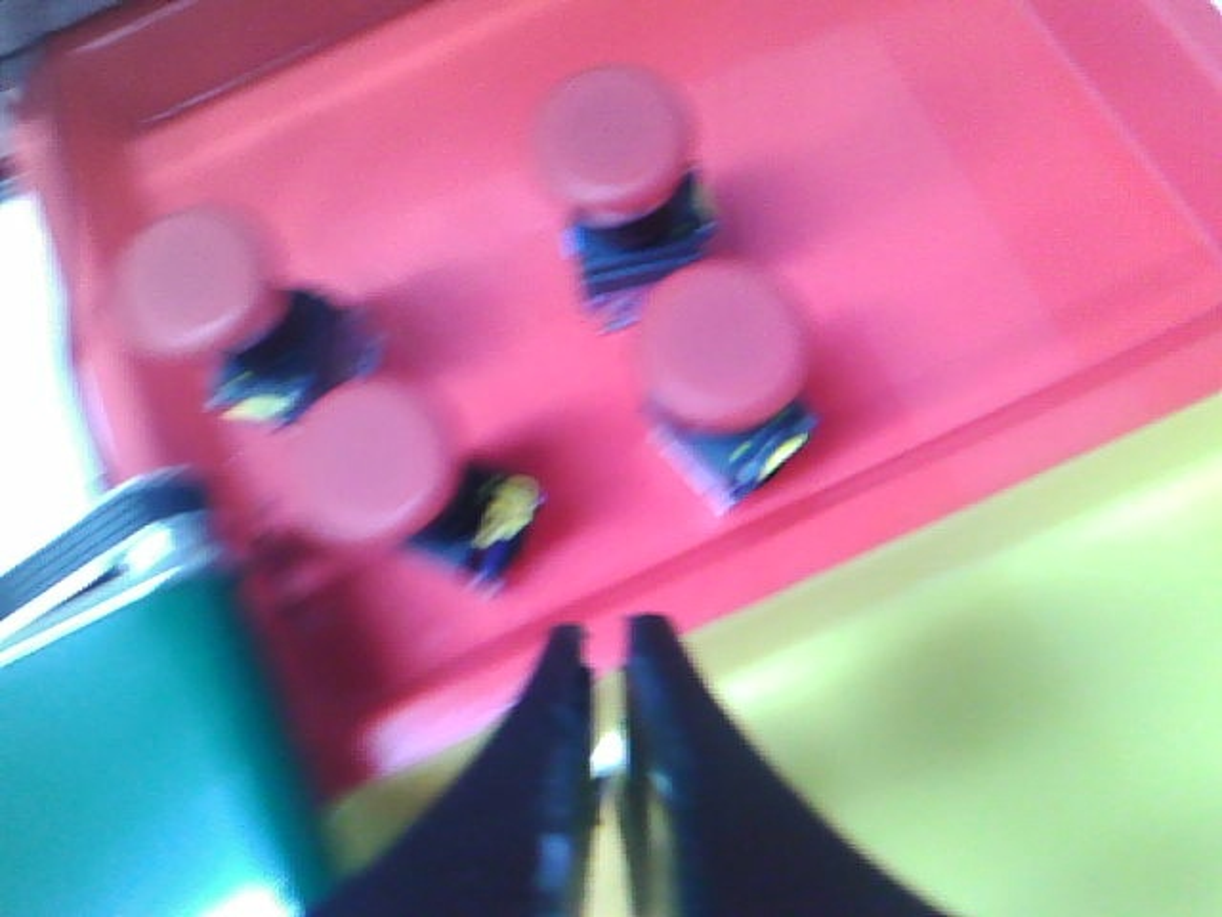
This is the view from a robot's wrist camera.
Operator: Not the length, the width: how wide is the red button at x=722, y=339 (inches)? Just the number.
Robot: 1.4
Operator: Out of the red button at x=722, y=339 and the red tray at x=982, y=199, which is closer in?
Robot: red button
